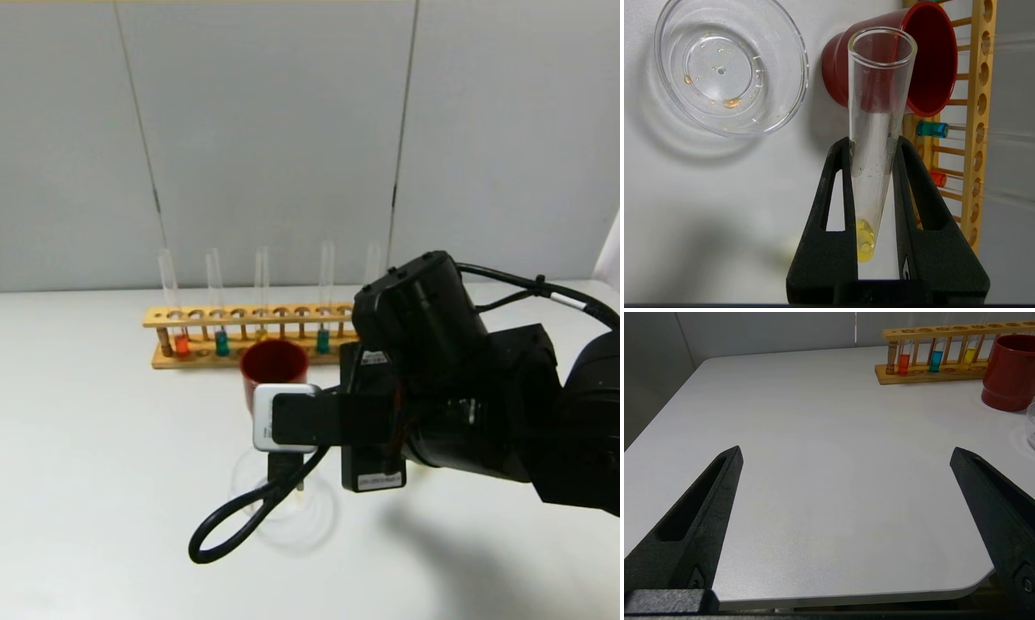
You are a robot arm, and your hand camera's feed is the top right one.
> For my depth test, please say which of the point at x=927, y=56 and the point at x=680, y=219 is the farther object. Tell me briefly.
It's the point at x=927, y=56.
> Depth of the point at x=768, y=294 from the viewer? Tell me briefly.
That's 9.6 inches.
> Along the viewing direction, how far away is the point at x=966, y=262? Tell me briefly.
Roughly 3.1 inches.
> I'd like the distance from the camera to the point at x=635, y=110. Tell me briefly.
The depth is 6.6 inches.
> For my depth test, please say which of the point at x=661, y=163 and the point at x=994, y=260 is the farther object. Tell me briefly.
the point at x=994, y=260
